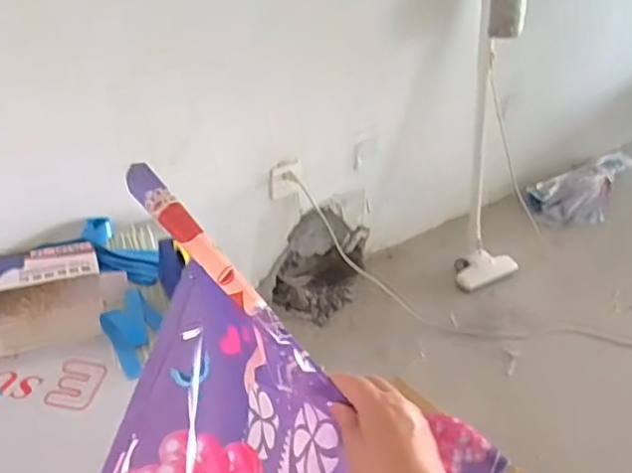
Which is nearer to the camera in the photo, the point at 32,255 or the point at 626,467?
the point at 32,255

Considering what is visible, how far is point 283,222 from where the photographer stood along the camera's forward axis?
157.8 cm

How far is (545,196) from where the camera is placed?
2.14 meters

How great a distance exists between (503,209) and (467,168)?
0.646 feet

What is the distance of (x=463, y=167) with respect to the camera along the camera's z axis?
70.09 inches

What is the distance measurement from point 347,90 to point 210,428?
114.3cm

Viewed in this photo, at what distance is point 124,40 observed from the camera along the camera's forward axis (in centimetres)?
140.5

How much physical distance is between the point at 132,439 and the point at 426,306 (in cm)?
123.3

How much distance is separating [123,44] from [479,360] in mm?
1243

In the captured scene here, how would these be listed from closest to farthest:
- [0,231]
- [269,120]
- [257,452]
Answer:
[257,452] < [0,231] < [269,120]

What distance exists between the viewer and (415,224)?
6.156ft

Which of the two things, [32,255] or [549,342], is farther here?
[549,342]

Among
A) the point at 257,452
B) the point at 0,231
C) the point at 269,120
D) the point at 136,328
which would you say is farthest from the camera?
the point at 269,120

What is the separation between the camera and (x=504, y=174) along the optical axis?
177.4 cm

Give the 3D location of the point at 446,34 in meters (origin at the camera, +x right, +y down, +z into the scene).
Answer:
(0.351, -0.545, 1.619)

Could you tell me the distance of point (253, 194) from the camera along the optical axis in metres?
1.48

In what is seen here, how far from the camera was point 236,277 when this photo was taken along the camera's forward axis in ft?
1.86

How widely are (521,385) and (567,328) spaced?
0.24m

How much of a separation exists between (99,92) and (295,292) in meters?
0.75

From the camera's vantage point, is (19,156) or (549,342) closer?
(19,156)

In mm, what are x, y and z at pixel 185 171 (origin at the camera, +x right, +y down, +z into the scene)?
(-309, -155, 1410)

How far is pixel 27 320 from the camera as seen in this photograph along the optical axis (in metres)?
0.99

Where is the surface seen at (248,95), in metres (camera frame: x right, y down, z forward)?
(-0.165, -0.344, 1.457)
